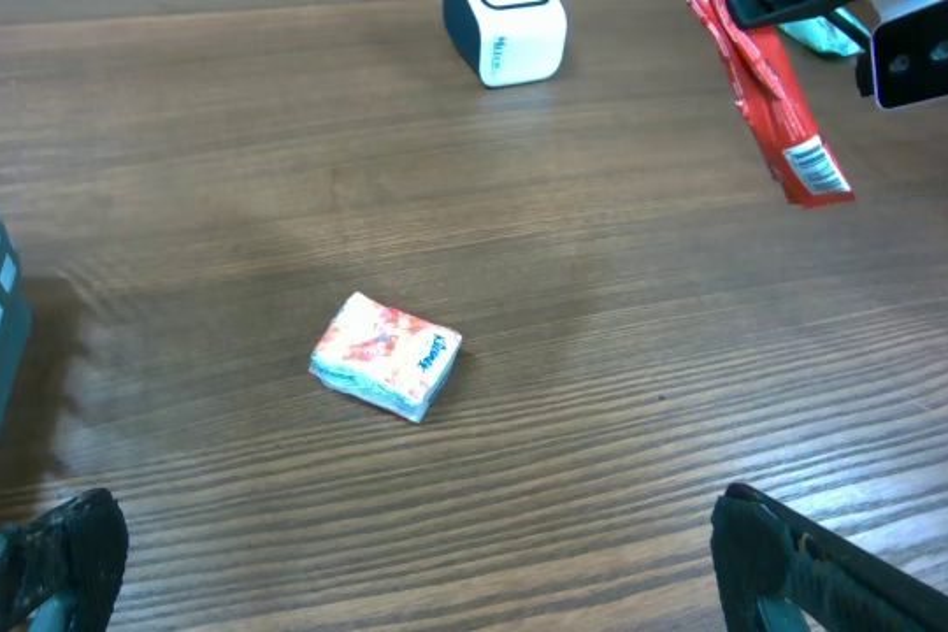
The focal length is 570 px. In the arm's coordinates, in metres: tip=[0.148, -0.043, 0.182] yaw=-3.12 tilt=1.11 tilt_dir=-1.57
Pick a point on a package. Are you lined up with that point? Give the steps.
Package: pixel (381, 359)
Spot straight below the gripper: below the picture
Offset right in the picture ≈ -0.011 m
Offset up in the picture ≈ 0.139 m
Picture right, in the arm's axes = (cos(yaw), sin(yaw)) = (cos(-3.12), sin(-3.12)) = (-1.000, -0.022)
Picture up, in the arm's axes = (-sin(yaw), cos(yaw)) = (0.022, -1.000)
Move = offset right × picture right + offset up × picture up = -0.011 × (-1.000, -0.022) + 0.139 × (0.022, -1.000) = (0.014, -0.139) m
Goal = tip + move = (0.148, -0.043) + (0.014, -0.139) = (0.162, -0.182) m
Length of the move = √(0.014² + (-0.139)²) = 0.140 m
Lined up (within 0.02 m)? 0.140 ≥ 0.02, so no
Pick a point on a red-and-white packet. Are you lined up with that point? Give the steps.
Red-and-white packet: pixel (776, 113)
Spot straight below the gripper: below the picture
Offset right in the picture ≈ 0.153 m
Offset up in the picture ≈ 0.186 m
Picture right, in the arm's axes = (cos(yaw), sin(yaw)) = (cos(-3.12), sin(-3.12)) = (-1.000, -0.022)
Picture up, in the arm's axes = (-sin(yaw), cos(yaw)) = (0.022, -1.000)
Move = offset right × picture right + offset up × picture up = 0.153 × (-1.000, -0.022) + 0.186 × (0.022, -1.000) = (-0.149, -0.189) m
Goal = tip + move = (0.148, -0.043) + (-0.149, -0.189) = (-0.001, -0.232) m
Length of the move = √((-0.149)² + (-0.189)²) = 0.241 m
Lined up (within 0.02 m)? 0.241 ≥ 0.02, so no
